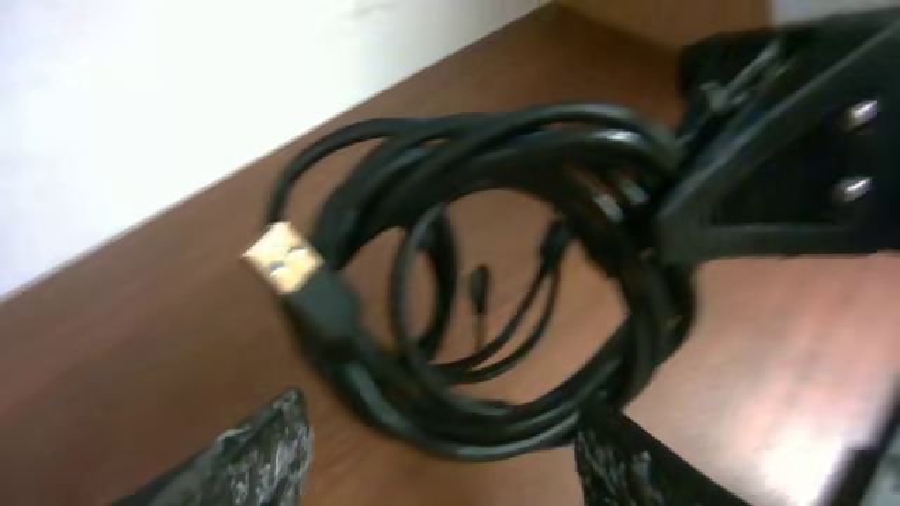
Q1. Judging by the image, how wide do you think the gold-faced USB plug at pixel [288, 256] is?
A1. 13 millimeters

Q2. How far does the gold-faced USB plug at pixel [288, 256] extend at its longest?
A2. 30 millimeters

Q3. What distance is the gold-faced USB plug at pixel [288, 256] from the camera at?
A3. 103 millimeters

